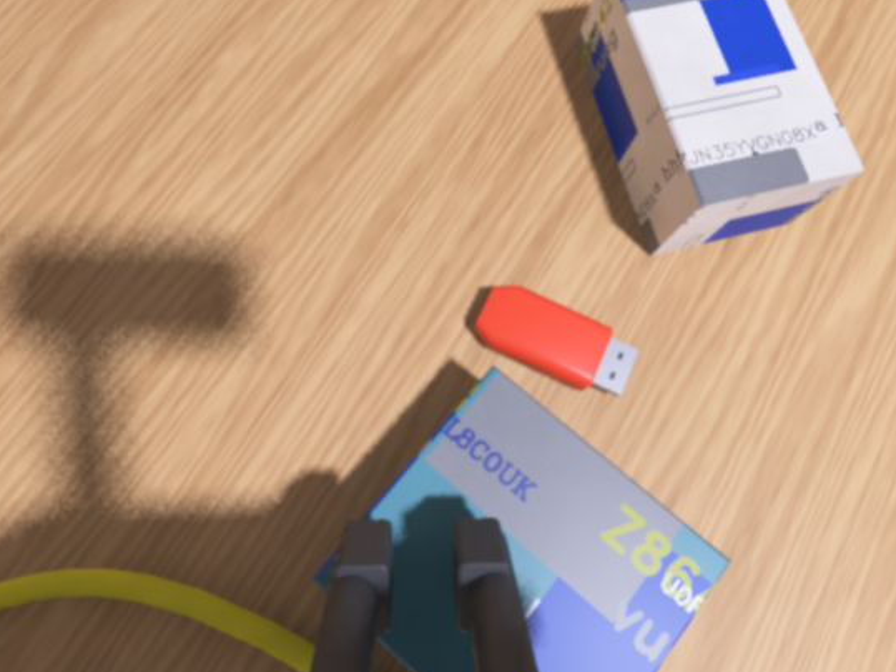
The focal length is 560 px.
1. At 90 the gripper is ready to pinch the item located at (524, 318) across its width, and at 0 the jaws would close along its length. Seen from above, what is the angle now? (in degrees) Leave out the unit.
26
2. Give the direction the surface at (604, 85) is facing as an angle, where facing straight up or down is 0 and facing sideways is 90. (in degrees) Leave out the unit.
90
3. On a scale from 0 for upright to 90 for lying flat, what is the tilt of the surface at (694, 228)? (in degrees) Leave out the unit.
0
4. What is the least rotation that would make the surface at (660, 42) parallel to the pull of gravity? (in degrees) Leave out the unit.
90
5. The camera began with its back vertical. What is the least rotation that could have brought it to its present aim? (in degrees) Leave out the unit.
74
